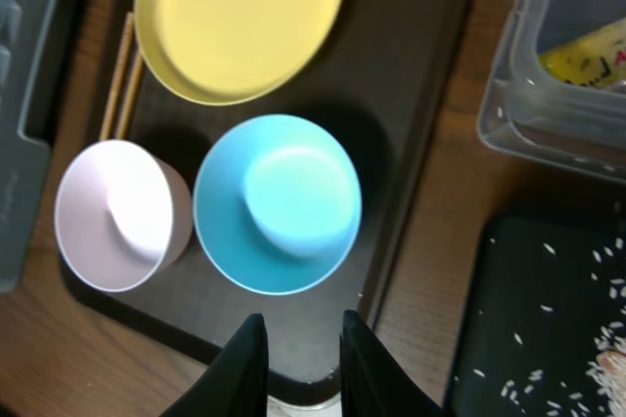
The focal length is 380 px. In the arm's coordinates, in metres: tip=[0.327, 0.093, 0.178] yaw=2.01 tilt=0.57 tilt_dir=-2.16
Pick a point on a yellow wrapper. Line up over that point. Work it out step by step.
Yellow wrapper: pixel (612, 58)
Where the gripper would land: (378, 267)
Gap right in the picture ≈ 0.133 m
Gap up in the picture ≈ 0.123 m
Picture right, in the arm's axes = (cos(yaw), sin(yaw)) = (cos(2.01), sin(2.01)) = (-0.425, 0.905)
Picture up, in the arm's axes = (-sin(yaw), cos(yaw)) = (-0.905, -0.425)
Move = gap right * picture right + gap up * picture up = 0.133 * (-0.425, 0.905) + 0.123 * (-0.905, -0.425) = (-0.168, 0.068) m
Goal = tip + move = (0.327, 0.093) + (-0.168, 0.068) = (0.159, 0.161) m
Length of the move = sqrt((-0.168)^2 + 0.068^2) = 0.181 m
Lined up before moving (within 0.02 m)? 0.181 >= 0.02, so no
